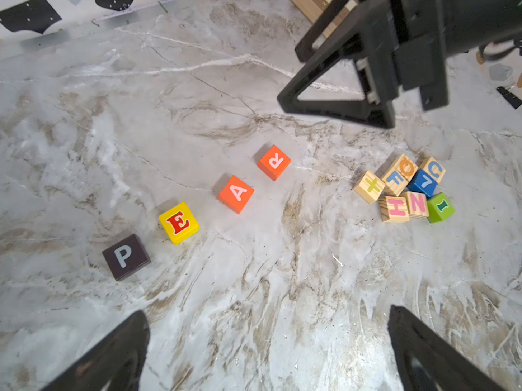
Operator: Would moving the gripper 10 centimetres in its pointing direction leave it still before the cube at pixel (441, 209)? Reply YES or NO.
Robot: YES
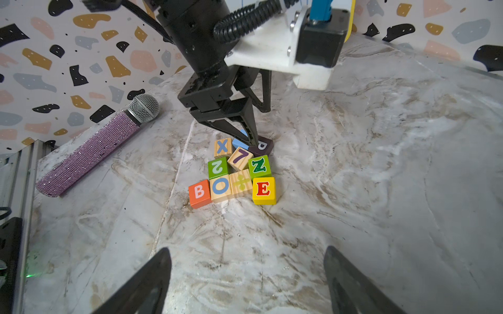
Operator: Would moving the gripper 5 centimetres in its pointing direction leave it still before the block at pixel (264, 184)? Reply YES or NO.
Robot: YES
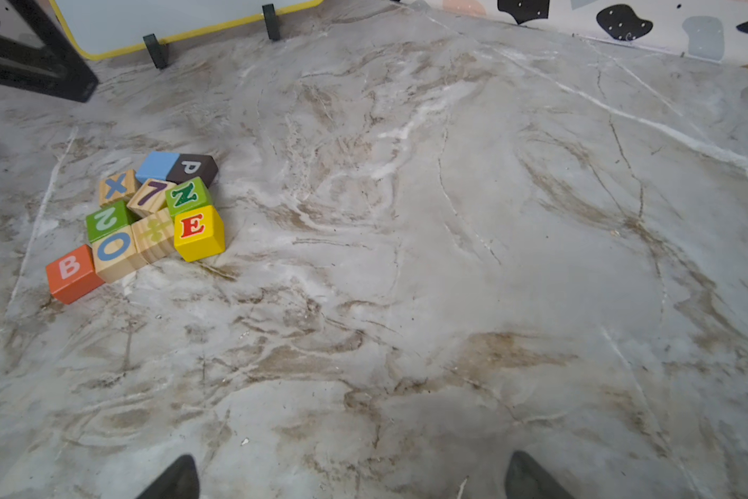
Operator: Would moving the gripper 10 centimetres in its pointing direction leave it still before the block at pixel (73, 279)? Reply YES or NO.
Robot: YES
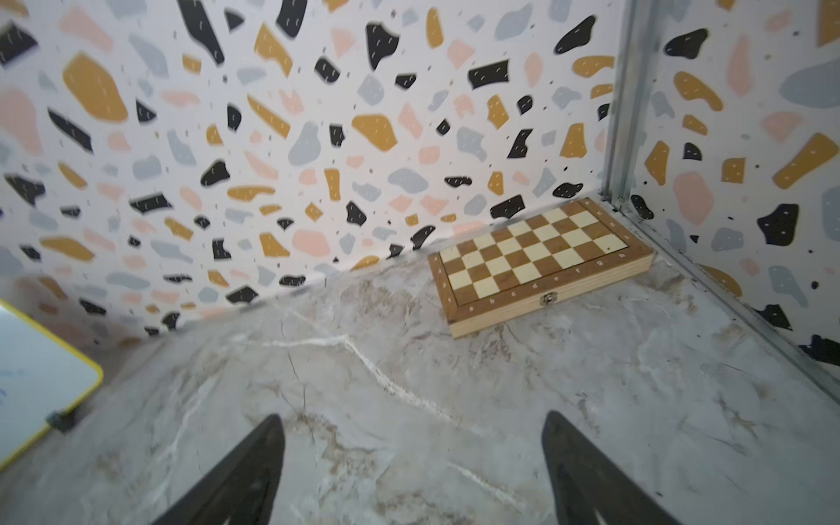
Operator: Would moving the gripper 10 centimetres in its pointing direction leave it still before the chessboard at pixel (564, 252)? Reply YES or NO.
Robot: YES
